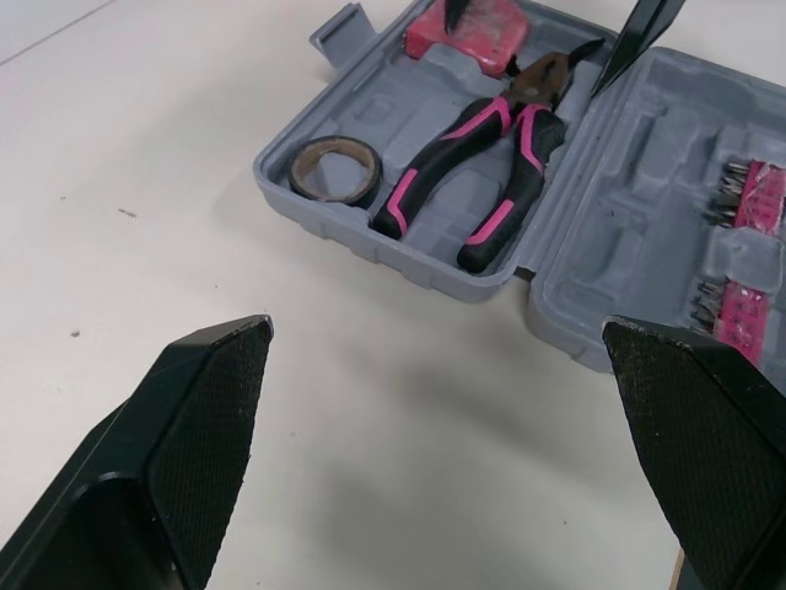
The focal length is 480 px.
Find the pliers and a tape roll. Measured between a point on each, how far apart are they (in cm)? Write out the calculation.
Pliers: pixel (525, 107), depth ≈ 23.8 cm
Tape roll: pixel (361, 153), depth ≈ 22.7 cm
Gap across the image ≈ 8.4 cm
Depth gap = 23.8 - 22.7 = 1.1 cm
Distance = √(gap across the image² + depth gap²) = √(8.4² + 1.1²) = 8.5 cm
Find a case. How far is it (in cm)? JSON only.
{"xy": [618, 240], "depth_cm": 21.1}
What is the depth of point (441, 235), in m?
0.212
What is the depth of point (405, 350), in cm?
18.9
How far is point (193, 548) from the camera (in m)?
0.065
